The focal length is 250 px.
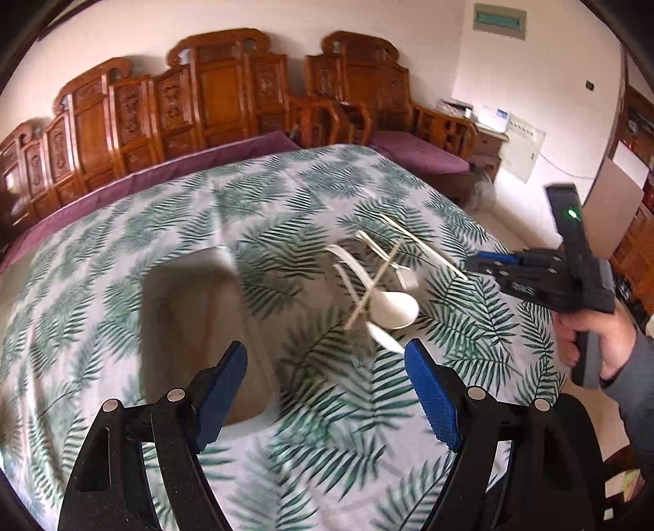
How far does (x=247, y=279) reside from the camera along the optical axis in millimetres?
326

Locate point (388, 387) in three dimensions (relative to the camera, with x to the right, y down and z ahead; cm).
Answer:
(6.4, 11.2, 23.8)

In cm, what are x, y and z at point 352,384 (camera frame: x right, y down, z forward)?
(2.7, 10.8, 23.9)

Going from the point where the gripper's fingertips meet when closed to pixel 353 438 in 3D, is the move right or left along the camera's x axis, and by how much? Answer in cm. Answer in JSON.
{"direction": "right", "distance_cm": 2.5}

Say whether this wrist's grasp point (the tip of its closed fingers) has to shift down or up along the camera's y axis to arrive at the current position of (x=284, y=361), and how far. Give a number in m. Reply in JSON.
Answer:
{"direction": "down", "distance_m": 0.053}

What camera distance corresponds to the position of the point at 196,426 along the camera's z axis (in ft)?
0.204

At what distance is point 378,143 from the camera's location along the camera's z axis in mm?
1018

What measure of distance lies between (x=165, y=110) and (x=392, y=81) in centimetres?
129.9

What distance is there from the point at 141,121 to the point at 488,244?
4.700 ft

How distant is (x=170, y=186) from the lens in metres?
0.509

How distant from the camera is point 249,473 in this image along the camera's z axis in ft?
0.552

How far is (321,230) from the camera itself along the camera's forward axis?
0.404 meters

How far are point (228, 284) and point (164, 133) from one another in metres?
1.110

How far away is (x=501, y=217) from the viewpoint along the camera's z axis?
1.488 m

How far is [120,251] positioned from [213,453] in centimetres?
39.0

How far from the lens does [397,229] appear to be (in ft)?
1.390

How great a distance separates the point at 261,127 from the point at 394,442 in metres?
1.340

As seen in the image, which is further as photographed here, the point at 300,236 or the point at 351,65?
the point at 351,65

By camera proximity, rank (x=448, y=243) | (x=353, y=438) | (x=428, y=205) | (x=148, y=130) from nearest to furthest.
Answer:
(x=353, y=438) → (x=448, y=243) → (x=428, y=205) → (x=148, y=130)

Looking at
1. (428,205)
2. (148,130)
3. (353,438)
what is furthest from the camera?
(148,130)

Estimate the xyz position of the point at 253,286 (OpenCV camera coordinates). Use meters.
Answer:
(-0.096, 0.010, 0.319)

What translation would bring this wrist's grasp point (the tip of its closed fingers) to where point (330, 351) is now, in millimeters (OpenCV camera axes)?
(5, 44, 133)

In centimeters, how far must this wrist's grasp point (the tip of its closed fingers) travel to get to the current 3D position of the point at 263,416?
9.7

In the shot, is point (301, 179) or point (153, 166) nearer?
point (301, 179)

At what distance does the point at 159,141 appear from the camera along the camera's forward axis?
88.2 cm

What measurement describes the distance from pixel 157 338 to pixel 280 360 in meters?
0.146

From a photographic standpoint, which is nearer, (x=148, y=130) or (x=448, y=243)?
(x=448, y=243)
